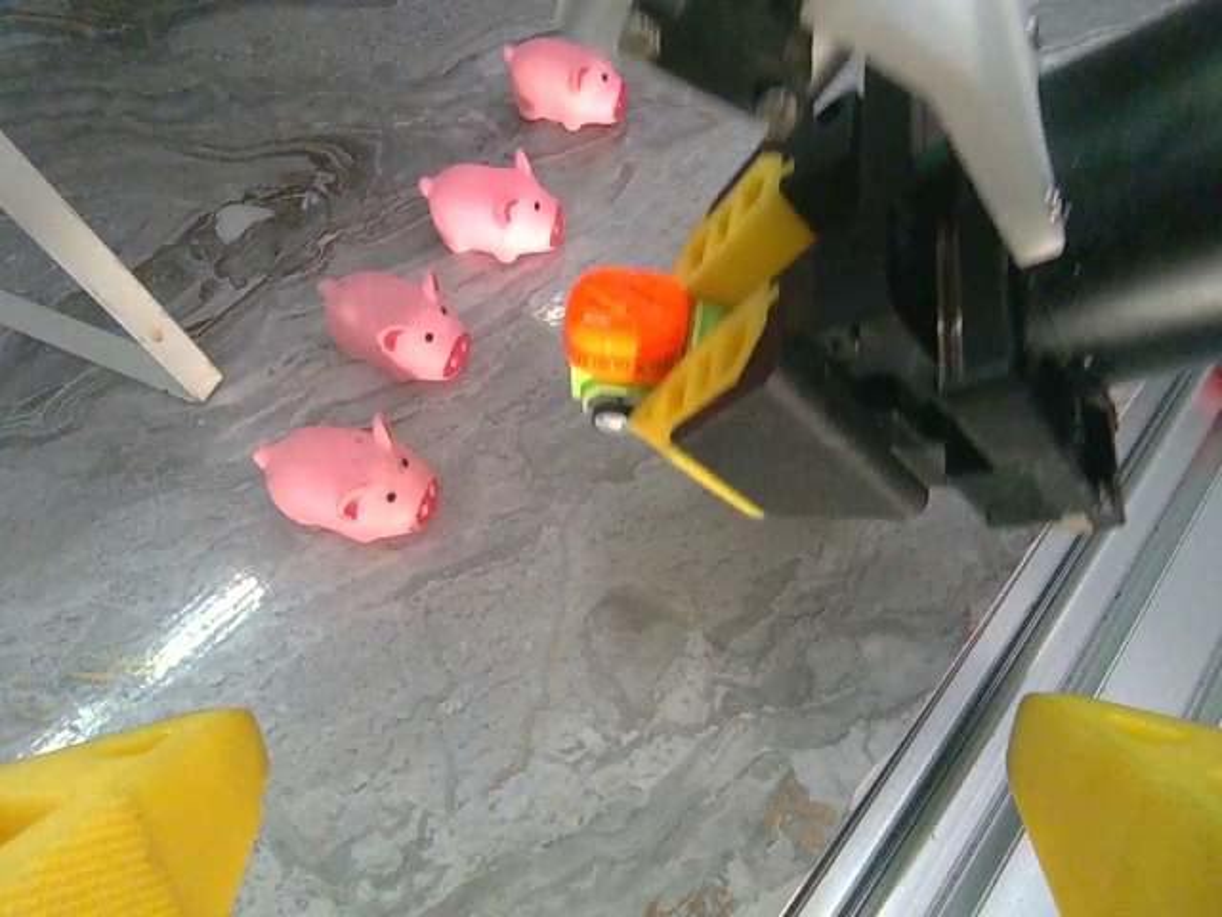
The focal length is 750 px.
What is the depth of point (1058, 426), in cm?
11.0
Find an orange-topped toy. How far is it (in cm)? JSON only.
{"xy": [634, 319], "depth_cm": 17.4}
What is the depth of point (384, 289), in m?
0.24
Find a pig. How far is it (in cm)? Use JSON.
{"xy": [392, 323], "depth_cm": 23.2}
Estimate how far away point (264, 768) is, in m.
0.10
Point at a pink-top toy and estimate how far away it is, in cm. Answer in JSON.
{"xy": [499, 211], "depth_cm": 25.4}
